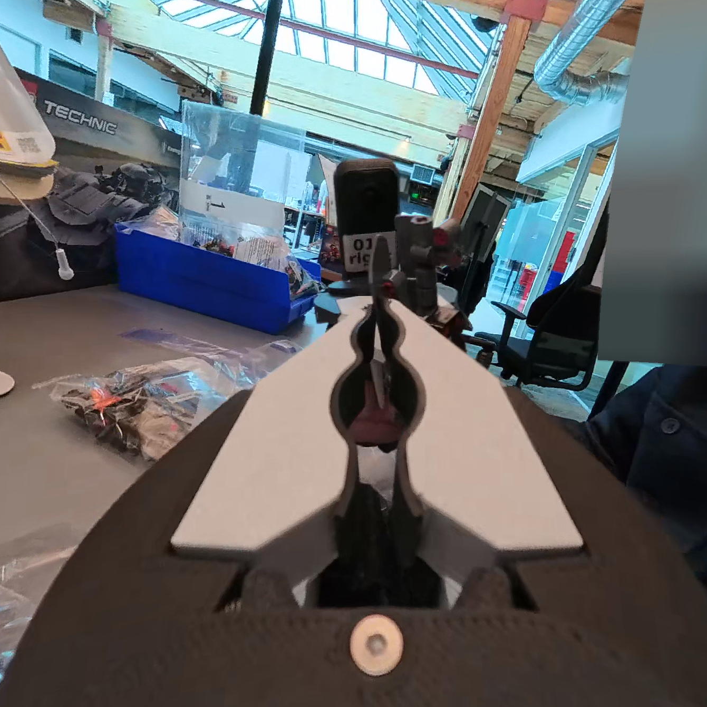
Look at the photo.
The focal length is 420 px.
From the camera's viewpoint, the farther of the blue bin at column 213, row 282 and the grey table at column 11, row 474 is the blue bin.
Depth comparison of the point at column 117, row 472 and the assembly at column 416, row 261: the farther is the point at column 117, row 472.
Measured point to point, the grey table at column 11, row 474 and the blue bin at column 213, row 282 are 42.4 centimeters apart.
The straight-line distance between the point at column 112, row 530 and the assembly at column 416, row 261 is 11.9 centimeters.
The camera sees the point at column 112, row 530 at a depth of 6.9 centimeters.
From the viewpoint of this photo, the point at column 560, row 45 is 336.0 centimeters away.
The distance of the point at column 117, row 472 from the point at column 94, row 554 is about 27.9 centimeters.
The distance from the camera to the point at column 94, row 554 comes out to 6.6 centimeters.
